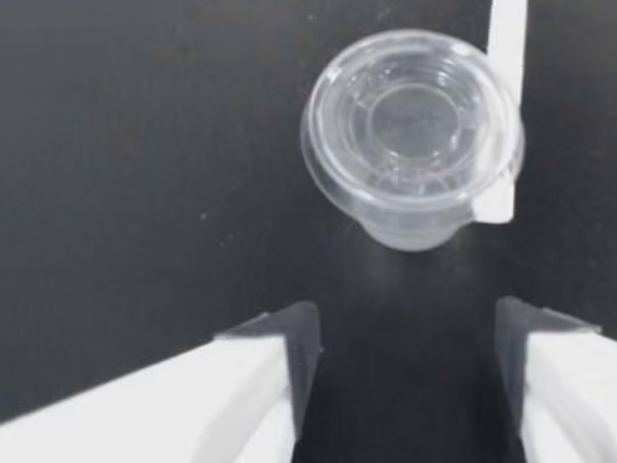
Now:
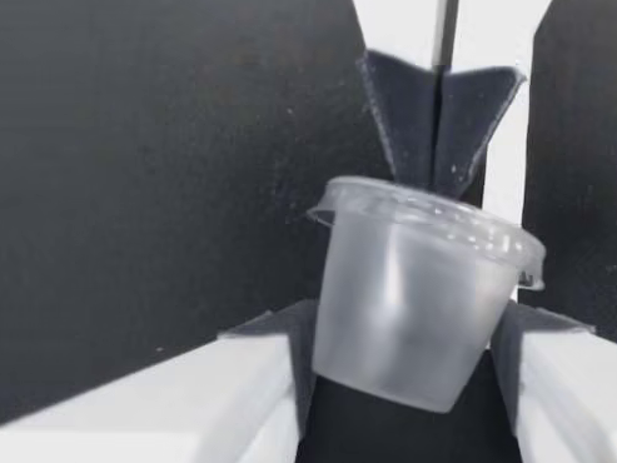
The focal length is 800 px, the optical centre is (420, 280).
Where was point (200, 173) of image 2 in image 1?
[237, 71]
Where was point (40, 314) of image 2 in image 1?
[100, 187]
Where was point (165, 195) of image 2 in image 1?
[206, 90]
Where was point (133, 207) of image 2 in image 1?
[178, 99]
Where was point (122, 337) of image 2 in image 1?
[172, 206]
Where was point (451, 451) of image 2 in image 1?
[456, 299]
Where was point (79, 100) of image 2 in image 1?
[127, 9]
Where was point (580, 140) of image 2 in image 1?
[570, 47]
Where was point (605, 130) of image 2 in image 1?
[593, 39]
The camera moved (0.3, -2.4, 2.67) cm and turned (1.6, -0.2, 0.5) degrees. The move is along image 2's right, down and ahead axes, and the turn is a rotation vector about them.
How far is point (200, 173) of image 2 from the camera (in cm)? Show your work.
In image 1: (237, 71)
Lens distortion: small
Corrected for the turn = (237, 71) rotated by (-1.6, 0.2, -0.5) degrees = (239, 96)
Parallax in y = 96 - 173 = -77 px
Pixels from centre = 96 - 280 = -184 px
Depth = (focal length * move down - pixels from centre * move ahead) / parallax = (800 * (-2.4) - (-184) * 2.67) / (-77) = (-1920 - (-491.28)) / (-77) = -1428.72 / (-77) = 18.6 cm
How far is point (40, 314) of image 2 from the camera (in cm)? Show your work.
In image 1: (100, 187)
Lens distortion: small
Corrected for the turn = (100, 187) rotated by (-1.6, 0.2, -0.5) degrees = (103, 212)
Parallax in y = 212 - 314 = -102 px
Pixels from centre = 212 - 280 = -68 px
Depth = (focal length * move down - pixels from centre * move ahead) / parallax = (800 * (-2.4) - (-68) * 2.67) / (-102) = (-1920 - (-181.56)) / (-102) = -1738.44 / (-102) = 17.0 cm
